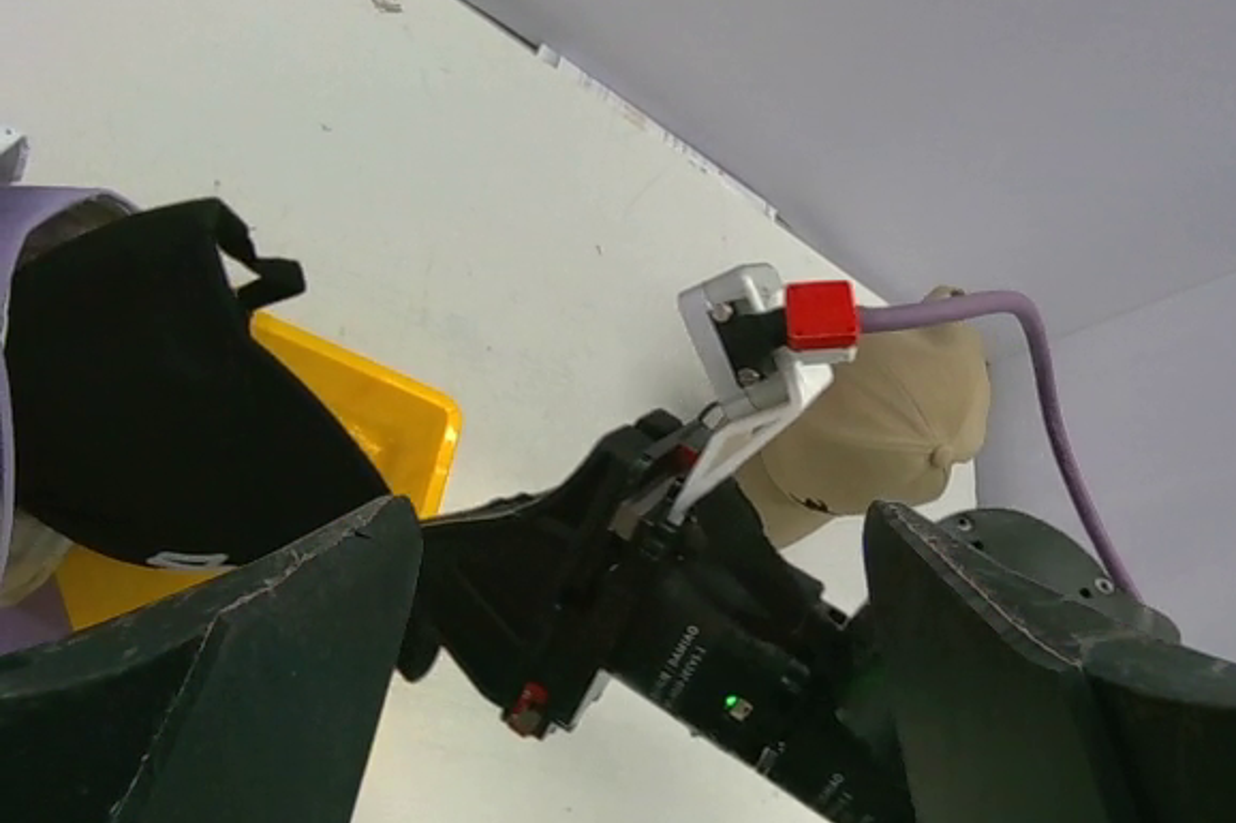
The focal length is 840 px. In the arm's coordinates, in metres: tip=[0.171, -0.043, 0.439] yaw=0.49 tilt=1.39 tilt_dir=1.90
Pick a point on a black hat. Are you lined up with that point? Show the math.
Black hat: pixel (167, 443)
Spot straight below the gripper: (137, 717)
Gap right in the picture ~ -0.048 m (as if seen from straight overhead; perspective puts the point's pixel right of the landing spot)
Gap up in the picture ~ 0.076 m
Picture right, in the arm's axes = (cos(yaw), sin(yaw)) = (cos(0.49), sin(0.49)) = (0.882, 0.471)
Picture up, in the arm's axes = (-sin(yaw), cos(yaw)) = (-0.471, 0.882)
Move = gap right * picture right + gap up * picture up = -0.048 * (0.882, 0.471) + 0.076 * (-0.471, 0.882) = (-0.078, 0.044) m
New position = tip + move = (0.171, -0.043) + (-0.078, 0.044) = (0.093, 0.001) m
Length of the move = sqrt((-0.078)**2 + 0.044**2) = 0.090 m
Lined up (within 0.02 m)? 0.090 >= 0.02, so no
